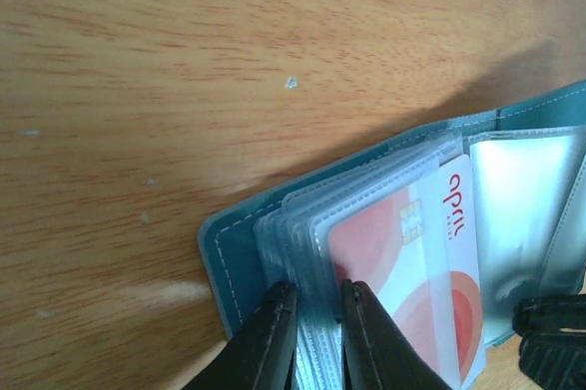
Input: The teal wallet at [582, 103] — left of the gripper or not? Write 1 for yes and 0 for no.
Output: 0
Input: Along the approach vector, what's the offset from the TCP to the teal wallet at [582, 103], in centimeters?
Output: 6.6
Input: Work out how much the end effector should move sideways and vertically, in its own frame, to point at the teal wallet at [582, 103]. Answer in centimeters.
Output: 9.5 to the right, then 3.1 up
